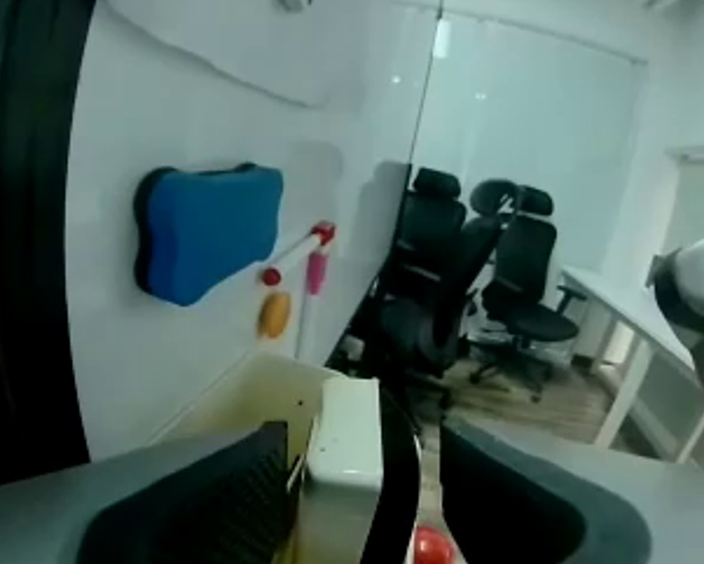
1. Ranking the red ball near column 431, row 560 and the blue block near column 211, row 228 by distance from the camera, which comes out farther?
Of the red ball near column 431, row 560 and the blue block near column 211, row 228, the one sitting further away is the red ball.
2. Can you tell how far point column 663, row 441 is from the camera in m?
Point column 663, row 441 lies at roughly 1.75 metres from the camera.
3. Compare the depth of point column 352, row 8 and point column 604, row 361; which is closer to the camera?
In the depth comparison of point column 352, row 8 and point column 604, row 361, the closer one is point column 352, row 8.
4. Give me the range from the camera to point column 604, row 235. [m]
From the lens, point column 604, row 235 is about 2.21 metres away.
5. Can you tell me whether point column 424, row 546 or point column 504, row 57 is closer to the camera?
The nearer to the camera, of point column 424, row 546 and point column 504, row 57, is point column 424, row 546.
